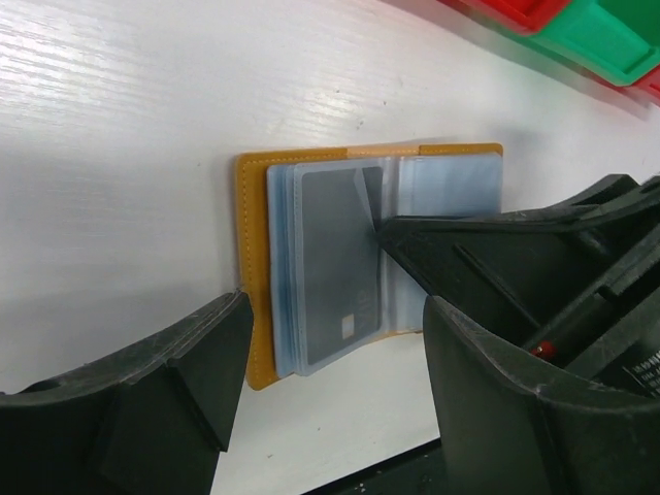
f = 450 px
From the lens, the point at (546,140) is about 12 in away.
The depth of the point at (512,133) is 11 in.
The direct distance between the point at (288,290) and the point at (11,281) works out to 4 in.
